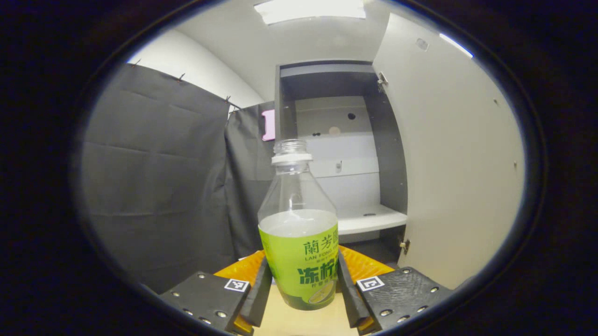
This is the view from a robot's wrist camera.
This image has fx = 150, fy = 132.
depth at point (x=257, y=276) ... 7.2 centimeters
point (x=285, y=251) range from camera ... 7.6 centimeters
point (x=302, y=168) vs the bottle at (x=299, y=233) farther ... Point (x=302, y=168)
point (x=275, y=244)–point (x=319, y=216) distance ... 3.3 centimeters
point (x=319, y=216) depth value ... 8.5 centimeters
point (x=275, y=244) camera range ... 7.8 centimeters
